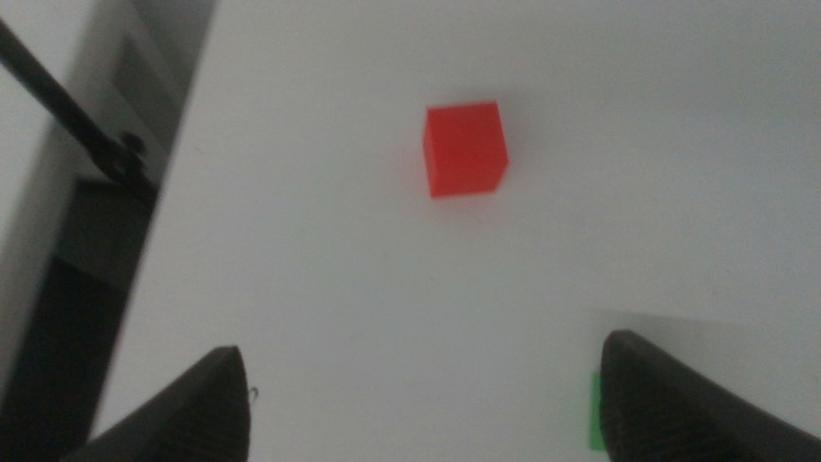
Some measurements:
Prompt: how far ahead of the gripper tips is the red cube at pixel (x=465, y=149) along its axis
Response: 278 mm

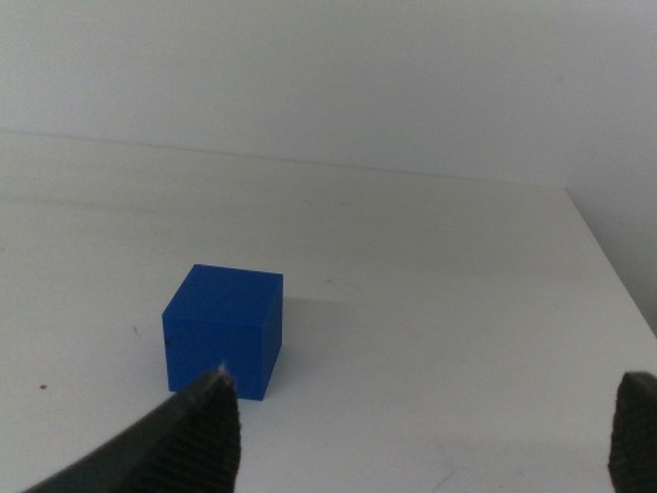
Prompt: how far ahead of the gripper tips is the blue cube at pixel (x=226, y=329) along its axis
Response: 181 mm

